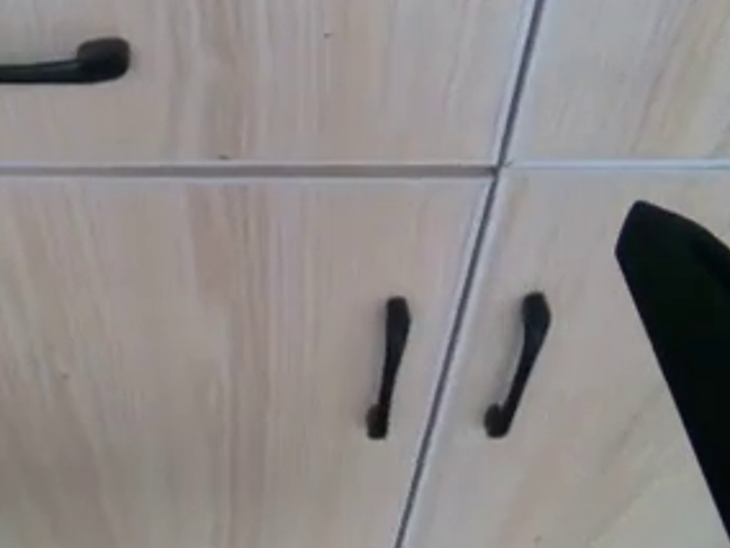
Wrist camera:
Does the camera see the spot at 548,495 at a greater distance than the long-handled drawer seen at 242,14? yes
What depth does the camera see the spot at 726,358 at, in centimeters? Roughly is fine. approx. 11 cm
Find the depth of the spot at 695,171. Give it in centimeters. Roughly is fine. approx. 45 cm
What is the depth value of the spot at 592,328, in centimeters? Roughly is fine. approx. 56 cm
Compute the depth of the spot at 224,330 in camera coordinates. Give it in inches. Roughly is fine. approx. 21 in
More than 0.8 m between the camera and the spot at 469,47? no
